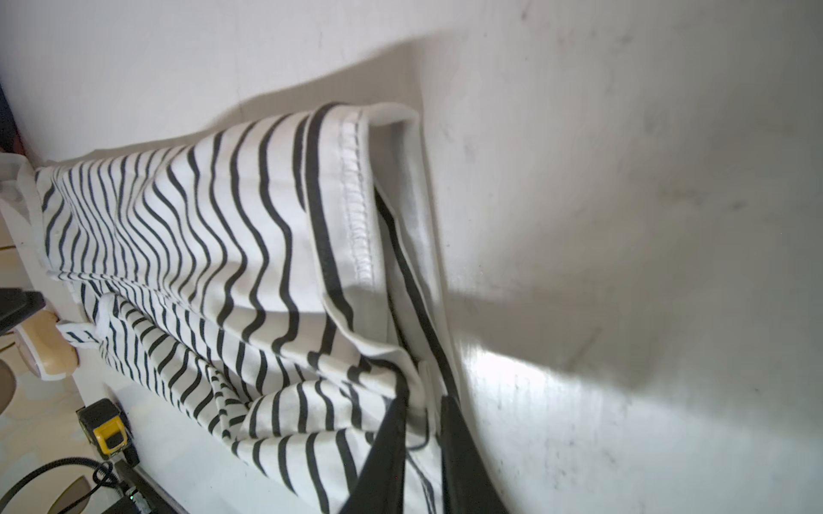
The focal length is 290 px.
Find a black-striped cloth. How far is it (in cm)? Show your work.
Position in the image: (227, 250)
Edges: (215, 134), (263, 473)
Apparent span = sqrt((263 - 215)^2 + (473 - 134)^2) = 342 px
Actual span ≈ 16.5 cm
Distance from the camera = focal length * actual span / apparent span = 290 * 16.5 / 342 = 14.0 cm
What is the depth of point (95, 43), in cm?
16.8
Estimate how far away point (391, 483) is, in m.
0.063
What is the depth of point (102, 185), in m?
0.198
